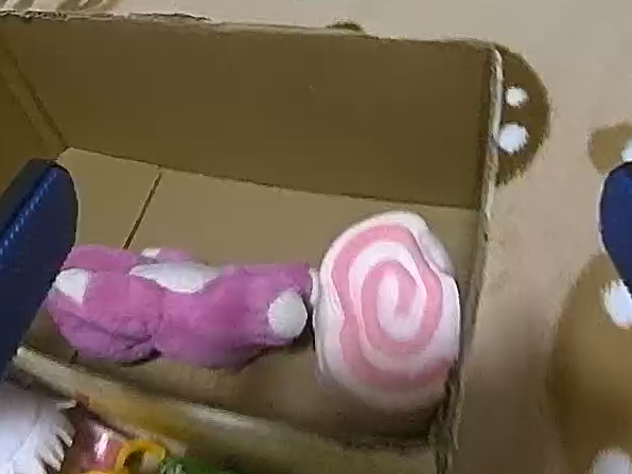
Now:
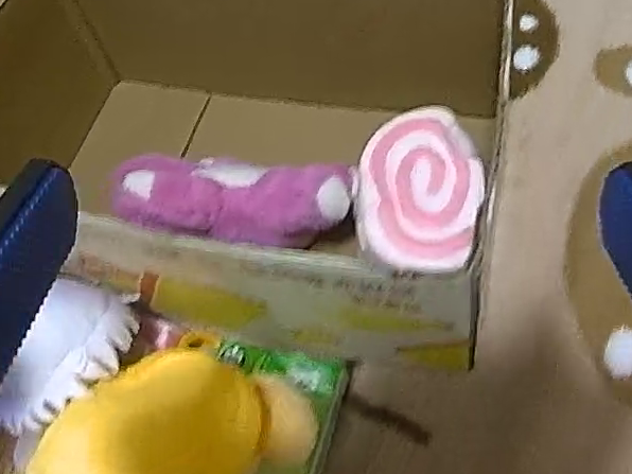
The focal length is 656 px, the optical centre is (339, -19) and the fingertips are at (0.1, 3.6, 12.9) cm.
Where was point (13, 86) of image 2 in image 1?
out of view
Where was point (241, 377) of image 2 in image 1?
out of view
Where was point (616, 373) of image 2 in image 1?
out of view
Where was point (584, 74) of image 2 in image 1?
[578, 157]
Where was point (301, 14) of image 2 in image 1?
[260, 96]
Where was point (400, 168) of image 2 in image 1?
[365, 281]
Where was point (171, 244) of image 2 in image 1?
[101, 369]
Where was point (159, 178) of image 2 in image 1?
[94, 279]
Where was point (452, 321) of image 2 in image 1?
[417, 467]
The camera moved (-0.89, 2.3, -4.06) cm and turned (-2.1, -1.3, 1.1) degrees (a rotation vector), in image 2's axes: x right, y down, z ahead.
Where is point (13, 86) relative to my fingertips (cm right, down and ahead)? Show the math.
Same point in image 1: out of view, so can't triangulate
Estimated depth: about 31.2 cm
Right of the camera: about -17.2 cm
Down from the camera: about 5.5 cm
Offset = (right, down, depth) - fingertips = (-17.2, 5.5, 31.2) - (0.1, 3.6, 12.9) = (-17.3, 1.9, 18.3) cm
Would the fingertips close on that exact spot? no
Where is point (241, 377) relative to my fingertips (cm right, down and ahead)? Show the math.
Same point in image 1: out of view, so can't triangulate
Estimated depth: about 19.5 cm
Right of the camera: about -3.4 cm
Down from the camera: about 13.7 cm
Offset = (right, down, depth) - fingertips = (-3.4, 13.7, 19.5) - (0.1, 3.6, 12.9) = (-3.5, 10.1, 6.6) cm
Would the fingertips close on that exact spot? no
